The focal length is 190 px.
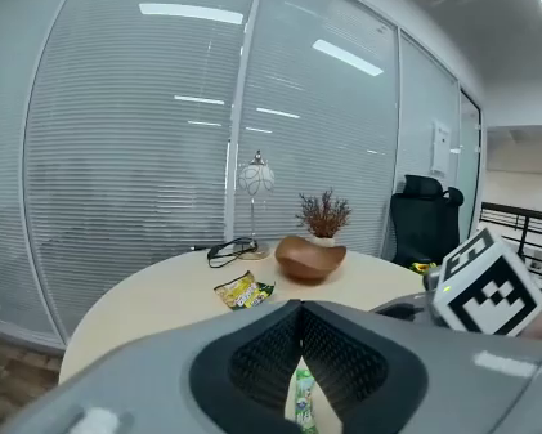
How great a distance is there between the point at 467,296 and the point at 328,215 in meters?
0.669

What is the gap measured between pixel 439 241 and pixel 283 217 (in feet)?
4.447

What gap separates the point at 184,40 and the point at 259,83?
0.421 meters

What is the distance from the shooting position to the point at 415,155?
1.225 m

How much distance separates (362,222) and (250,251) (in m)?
0.806

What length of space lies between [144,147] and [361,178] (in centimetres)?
116.5

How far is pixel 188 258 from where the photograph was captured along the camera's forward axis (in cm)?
70.1

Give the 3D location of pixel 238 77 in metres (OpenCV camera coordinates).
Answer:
(-0.166, -0.643, 0.788)

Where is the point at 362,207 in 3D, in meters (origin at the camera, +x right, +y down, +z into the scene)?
(0.583, -0.055, 1.155)

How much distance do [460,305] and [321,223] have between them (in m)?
0.672

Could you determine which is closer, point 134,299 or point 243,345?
point 243,345

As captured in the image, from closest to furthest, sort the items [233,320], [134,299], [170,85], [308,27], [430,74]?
[233,320] → [134,299] → [170,85] → [308,27] → [430,74]

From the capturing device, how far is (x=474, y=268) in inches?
3.38

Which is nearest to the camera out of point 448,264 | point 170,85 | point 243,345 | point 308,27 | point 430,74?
point 243,345

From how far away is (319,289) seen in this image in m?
0.536

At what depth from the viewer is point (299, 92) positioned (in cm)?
88.9

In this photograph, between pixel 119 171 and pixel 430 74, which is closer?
pixel 119 171

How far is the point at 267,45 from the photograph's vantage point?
789mm

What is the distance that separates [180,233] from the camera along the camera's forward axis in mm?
884

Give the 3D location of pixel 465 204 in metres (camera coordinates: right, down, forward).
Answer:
(2.418, -0.139, 1.734)

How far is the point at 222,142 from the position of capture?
2.799ft

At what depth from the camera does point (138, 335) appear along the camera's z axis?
0.325 meters
